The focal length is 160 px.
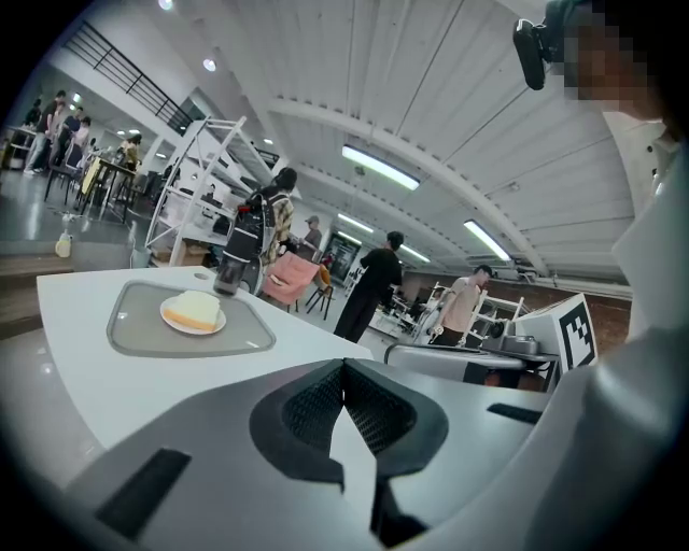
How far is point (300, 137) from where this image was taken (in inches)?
95.69

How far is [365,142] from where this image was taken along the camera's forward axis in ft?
6.697

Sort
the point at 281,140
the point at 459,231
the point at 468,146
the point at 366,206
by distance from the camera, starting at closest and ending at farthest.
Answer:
the point at 468,146
the point at 281,140
the point at 459,231
the point at 366,206

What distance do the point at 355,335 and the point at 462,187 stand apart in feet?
8.242

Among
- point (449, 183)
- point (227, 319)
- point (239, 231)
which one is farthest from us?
point (449, 183)

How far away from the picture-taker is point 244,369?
0.854 feet

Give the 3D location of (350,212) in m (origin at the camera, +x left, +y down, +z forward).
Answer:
(-0.213, -1.999, 4.803)

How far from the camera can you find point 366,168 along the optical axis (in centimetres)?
271.2

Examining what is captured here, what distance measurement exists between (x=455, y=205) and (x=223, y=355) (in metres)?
3.386

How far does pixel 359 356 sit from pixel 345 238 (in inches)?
181.40

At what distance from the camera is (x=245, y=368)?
264 mm

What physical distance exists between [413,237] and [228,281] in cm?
502.4

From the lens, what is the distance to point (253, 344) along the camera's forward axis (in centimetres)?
33.4

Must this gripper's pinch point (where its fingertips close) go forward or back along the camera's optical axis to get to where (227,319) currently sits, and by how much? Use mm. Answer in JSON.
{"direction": "forward", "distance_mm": 258}

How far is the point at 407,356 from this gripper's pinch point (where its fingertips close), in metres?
0.046

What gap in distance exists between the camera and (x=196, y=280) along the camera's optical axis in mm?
448

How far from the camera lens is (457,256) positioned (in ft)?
13.002

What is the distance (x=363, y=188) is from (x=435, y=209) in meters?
1.697

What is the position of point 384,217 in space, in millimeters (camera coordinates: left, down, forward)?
(-1173, -1690, 4388)

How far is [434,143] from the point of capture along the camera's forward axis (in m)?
1.516

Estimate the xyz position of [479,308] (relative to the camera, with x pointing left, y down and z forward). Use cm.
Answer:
(-302.0, 68.9, 296.5)

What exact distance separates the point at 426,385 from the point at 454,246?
490.6cm

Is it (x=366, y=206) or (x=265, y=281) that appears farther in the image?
(x=366, y=206)

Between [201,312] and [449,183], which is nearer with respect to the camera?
[201,312]

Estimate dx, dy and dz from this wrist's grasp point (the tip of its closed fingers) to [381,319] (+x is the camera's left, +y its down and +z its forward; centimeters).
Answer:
(-87.6, 91.7, 354.3)

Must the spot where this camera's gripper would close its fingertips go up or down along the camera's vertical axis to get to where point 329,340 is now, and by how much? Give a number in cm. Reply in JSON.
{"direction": "down", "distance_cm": 17.4}

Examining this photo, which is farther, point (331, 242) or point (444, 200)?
point (331, 242)
